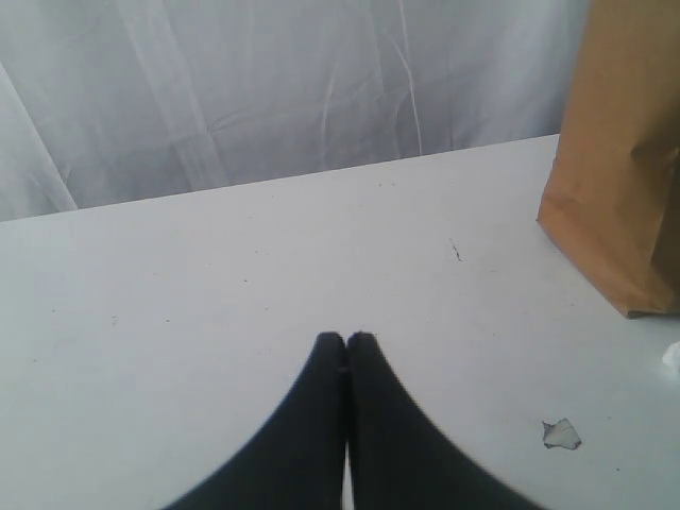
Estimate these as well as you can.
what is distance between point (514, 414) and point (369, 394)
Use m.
About 0.25 m, straight-line.
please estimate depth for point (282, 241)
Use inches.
22 in, roughly.
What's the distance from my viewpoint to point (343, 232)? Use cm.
Looks like 55 cm.
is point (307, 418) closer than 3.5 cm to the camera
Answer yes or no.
no
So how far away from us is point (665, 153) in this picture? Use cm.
Close to 31 cm.
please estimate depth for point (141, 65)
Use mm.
Approximately 699 mm.
